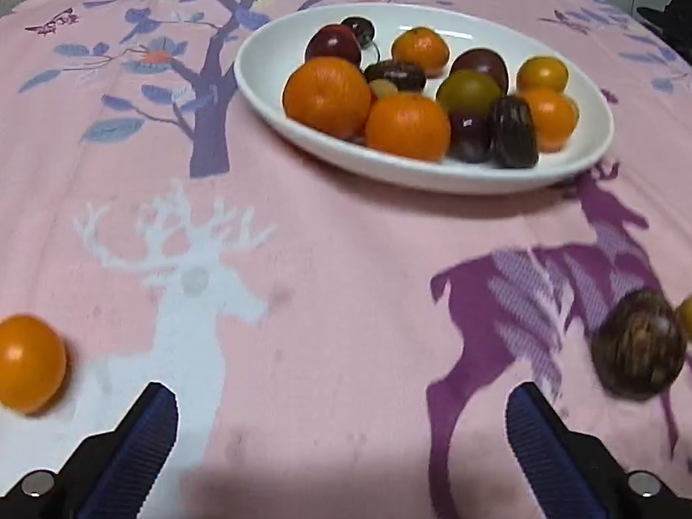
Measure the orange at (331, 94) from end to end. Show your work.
True size ~ 4.3 cm
Opposite edges: (289, 76), (368, 111)
Apparent size = sqrt((368 - 289)**2 + (111 - 76)**2) = 86 px
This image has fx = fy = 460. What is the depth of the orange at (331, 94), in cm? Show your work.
Depth = focal length * true size / apparent size = 460 * 4.3 / 86 = 23.0 cm
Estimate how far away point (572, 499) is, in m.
0.073
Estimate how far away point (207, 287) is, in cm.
19.6
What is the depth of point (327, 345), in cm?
18.1
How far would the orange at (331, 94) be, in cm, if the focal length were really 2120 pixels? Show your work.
Depth = focal length * true size / apparent size = 2120 * 4.3 / 86 = 106.0 cm
